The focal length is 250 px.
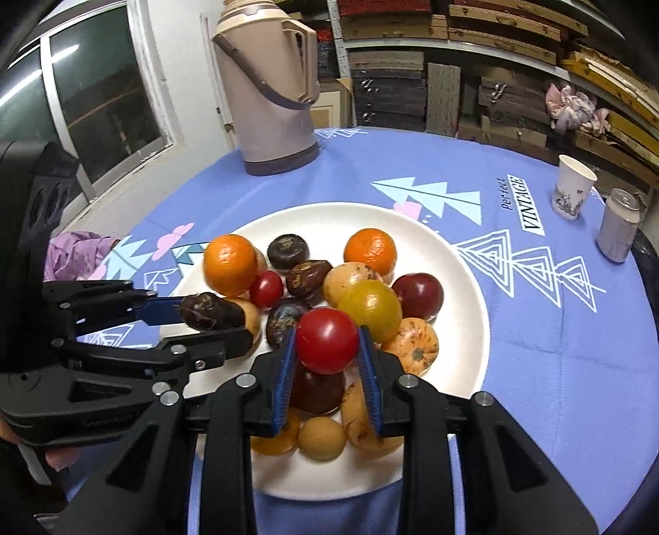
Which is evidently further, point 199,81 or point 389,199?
point 199,81

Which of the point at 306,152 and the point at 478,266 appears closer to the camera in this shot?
the point at 478,266

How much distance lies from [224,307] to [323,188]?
0.909ft

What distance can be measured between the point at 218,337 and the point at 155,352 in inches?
1.51

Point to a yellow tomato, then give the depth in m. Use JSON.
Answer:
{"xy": [370, 308], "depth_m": 0.132}

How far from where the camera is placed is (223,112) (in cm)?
122.0

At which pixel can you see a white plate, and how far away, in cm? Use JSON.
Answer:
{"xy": [462, 328], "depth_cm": 15.7}

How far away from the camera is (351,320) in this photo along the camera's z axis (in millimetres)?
115

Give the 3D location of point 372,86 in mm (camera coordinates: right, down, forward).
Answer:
(242, -953, 1036)

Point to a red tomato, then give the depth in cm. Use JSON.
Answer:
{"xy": [327, 340], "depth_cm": 10.6}

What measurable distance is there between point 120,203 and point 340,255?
126.2cm

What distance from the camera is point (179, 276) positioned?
276mm

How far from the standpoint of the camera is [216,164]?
1.739ft

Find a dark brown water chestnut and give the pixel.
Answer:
[209,312]

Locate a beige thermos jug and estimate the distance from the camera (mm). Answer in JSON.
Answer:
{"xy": [271, 89], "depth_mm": 310}

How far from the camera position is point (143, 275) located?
0.293 m

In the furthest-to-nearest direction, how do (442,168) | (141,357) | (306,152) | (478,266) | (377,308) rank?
(306,152)
(442,168)
(478,266)
(377,308)
(141,357)

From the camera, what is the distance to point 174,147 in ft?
3.619

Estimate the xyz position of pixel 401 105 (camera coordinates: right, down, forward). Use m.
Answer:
(0.390, -0.848, 1.052)

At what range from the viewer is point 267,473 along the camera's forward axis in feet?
0.364

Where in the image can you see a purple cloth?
[73, 254]

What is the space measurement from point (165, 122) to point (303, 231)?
1.397 metres

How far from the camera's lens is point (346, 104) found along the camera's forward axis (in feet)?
3.675
